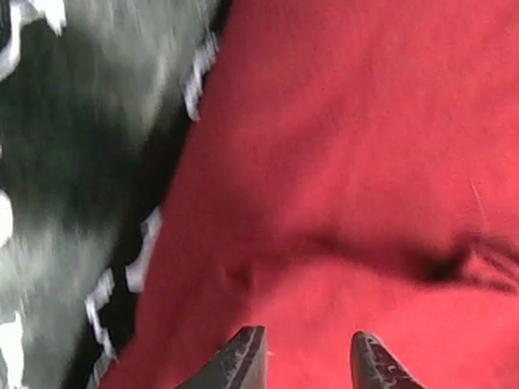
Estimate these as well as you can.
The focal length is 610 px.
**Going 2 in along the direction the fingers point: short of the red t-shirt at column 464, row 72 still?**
yes

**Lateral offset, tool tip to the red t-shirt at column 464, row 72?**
Around 1.9 in right.

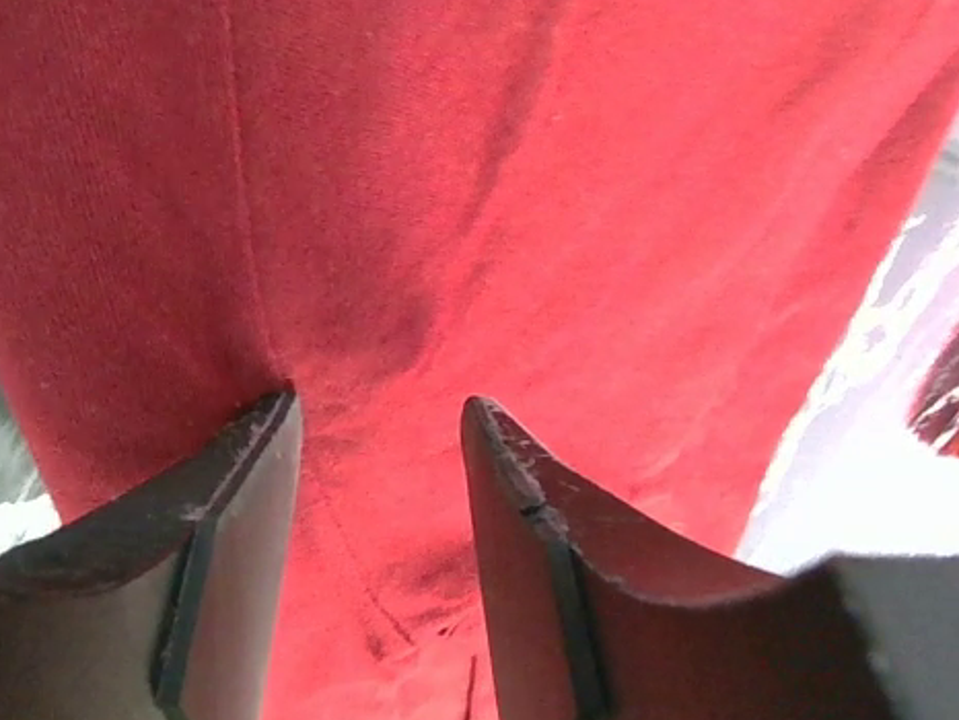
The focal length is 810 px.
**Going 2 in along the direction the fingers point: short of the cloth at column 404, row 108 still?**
no

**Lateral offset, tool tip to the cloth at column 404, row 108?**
Around 0.2 in right.

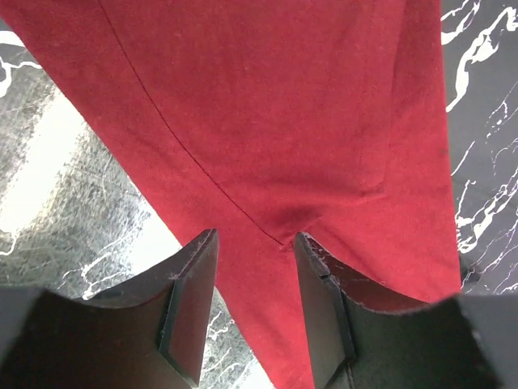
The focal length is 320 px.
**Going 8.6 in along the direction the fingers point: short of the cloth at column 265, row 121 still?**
no

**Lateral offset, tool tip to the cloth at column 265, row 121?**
Around 0.2 in right.

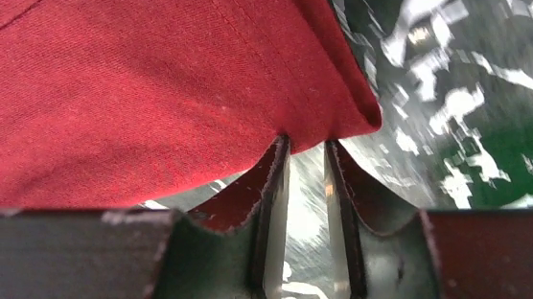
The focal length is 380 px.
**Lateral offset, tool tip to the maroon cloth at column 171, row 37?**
Around 1.6 in left.

